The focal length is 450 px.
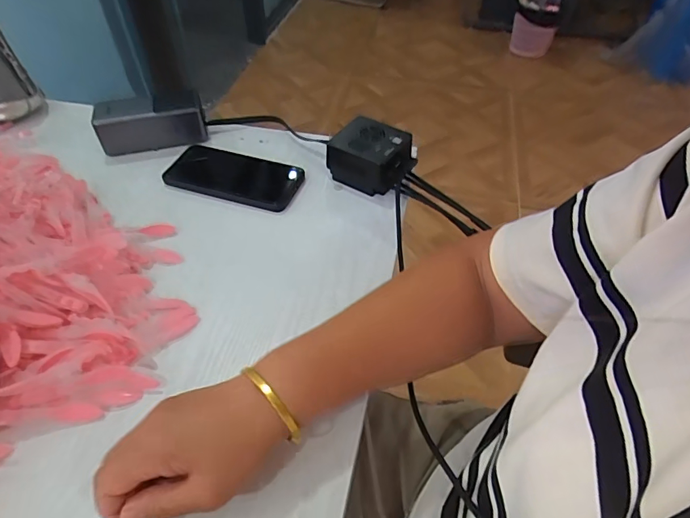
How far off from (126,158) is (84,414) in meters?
0.35

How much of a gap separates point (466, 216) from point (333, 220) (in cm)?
14.5

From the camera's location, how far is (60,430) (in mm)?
344

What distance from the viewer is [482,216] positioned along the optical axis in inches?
78.41

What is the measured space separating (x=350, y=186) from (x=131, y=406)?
1.054 ft

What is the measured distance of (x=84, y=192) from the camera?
51.8 centimetres

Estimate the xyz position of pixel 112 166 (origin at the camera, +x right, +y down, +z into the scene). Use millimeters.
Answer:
(-293, -116, 572)

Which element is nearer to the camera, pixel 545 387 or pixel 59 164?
pixel 545 387

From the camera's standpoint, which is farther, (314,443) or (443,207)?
(443,207)

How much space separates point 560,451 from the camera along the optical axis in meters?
0.24

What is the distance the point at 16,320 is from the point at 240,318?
0.580ft

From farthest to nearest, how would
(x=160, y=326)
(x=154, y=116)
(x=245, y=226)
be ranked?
(x=154, y=116)
(x=245, y=226)
(x=160, y=326)

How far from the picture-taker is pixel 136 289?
42.7 cm

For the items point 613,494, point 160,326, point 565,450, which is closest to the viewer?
point 613,494

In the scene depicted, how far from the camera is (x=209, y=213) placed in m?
0.52

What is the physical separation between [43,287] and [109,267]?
0.05 metres

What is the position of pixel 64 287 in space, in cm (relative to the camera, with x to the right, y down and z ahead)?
(-24.3, 2.4, 39.4)

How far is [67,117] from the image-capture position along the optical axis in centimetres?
65.2

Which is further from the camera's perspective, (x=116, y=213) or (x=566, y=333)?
(x=116, y=213)

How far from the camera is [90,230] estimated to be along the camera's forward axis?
1.534 ft

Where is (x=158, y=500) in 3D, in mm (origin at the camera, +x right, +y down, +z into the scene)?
(-112, 145, 274)

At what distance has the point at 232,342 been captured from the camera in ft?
1.32

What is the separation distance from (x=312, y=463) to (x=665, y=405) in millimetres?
225
